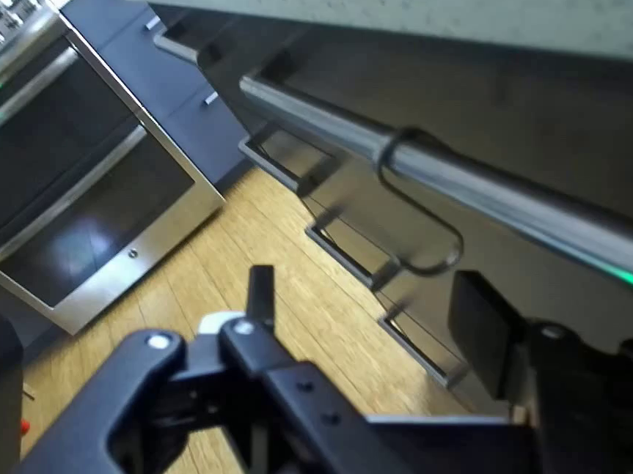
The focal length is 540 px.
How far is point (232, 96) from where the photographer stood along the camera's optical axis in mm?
583

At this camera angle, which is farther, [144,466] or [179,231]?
[179,231]

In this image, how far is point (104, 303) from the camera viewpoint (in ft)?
5.909

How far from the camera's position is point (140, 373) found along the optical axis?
10.1 centimetres

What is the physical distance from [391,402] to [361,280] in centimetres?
53.7

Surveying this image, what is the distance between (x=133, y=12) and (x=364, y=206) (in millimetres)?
1392

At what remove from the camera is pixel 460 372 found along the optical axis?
0.687 metres

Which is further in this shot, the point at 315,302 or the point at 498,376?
the point at 315,302

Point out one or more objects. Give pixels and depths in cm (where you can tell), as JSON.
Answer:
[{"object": "silver bar handle", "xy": [503, 191], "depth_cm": 15.5}, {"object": "oven", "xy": [34, 169], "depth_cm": 155.3}, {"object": "thin dark metal hook", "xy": [451, 260]}]

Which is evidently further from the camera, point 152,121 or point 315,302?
point 152,121

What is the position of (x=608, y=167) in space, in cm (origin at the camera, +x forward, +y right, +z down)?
(13.4, 6.8, -1.6)

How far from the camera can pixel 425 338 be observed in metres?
0.709

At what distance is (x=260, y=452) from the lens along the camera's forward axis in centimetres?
10.4

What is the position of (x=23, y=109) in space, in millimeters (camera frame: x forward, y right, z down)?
(1484, -846, -370)

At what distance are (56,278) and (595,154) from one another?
183.3 cm

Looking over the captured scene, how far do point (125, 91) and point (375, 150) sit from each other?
5.149 feet

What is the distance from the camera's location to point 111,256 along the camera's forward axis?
1767 millimetres

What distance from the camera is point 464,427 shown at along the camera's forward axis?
0.313ft
